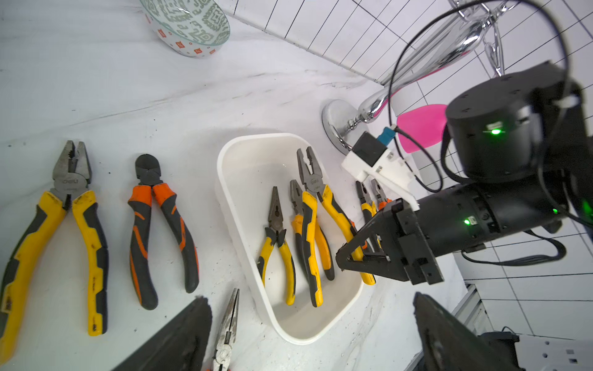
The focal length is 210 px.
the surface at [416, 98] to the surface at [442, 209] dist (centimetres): 65.9
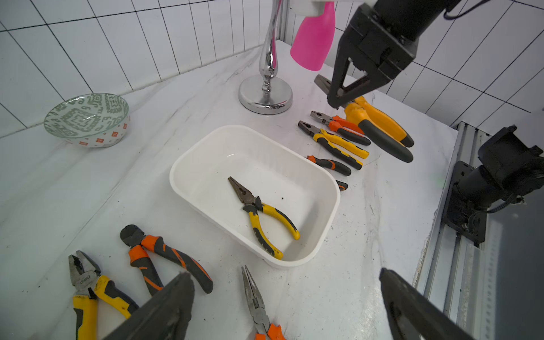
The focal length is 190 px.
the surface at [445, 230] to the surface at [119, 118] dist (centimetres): 67.1
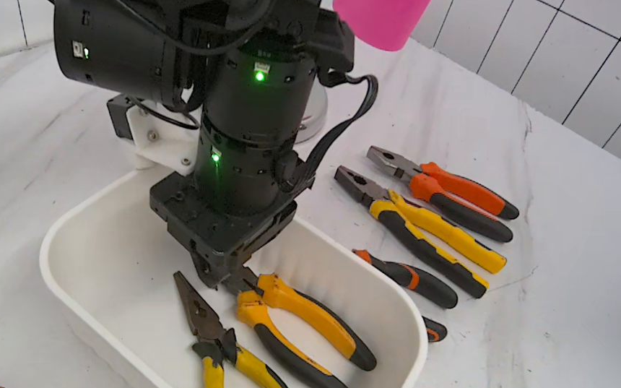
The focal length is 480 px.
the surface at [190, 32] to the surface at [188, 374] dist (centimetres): 20.8
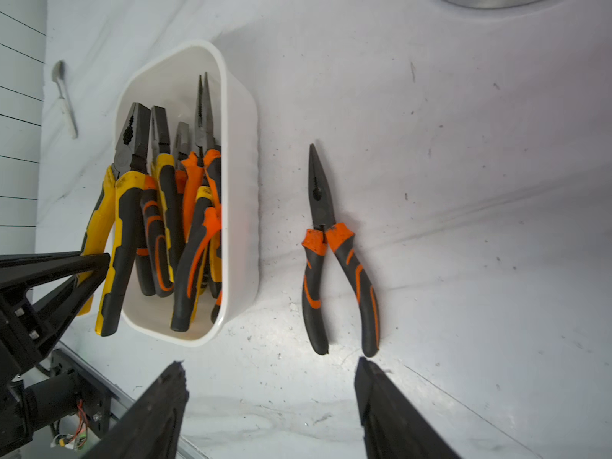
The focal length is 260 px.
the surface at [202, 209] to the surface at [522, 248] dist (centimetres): 23.3
